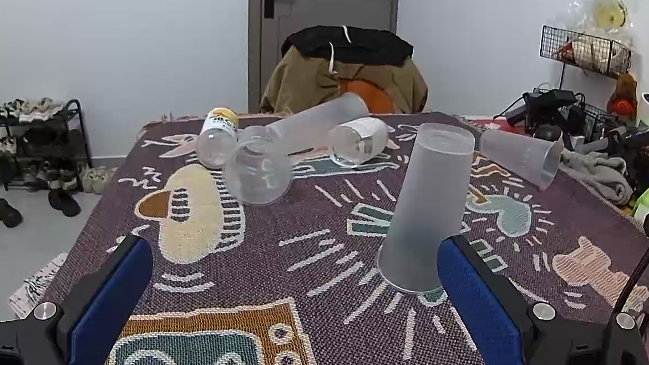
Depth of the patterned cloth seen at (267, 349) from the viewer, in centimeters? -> about 23.4 centimeters
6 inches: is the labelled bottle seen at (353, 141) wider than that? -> no
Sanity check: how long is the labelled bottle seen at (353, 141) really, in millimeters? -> about 105 millimeters
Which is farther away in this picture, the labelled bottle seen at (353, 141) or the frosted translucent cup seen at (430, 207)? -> the labelled bottle
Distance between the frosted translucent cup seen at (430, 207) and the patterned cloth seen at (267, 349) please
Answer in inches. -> about 7.0 inches
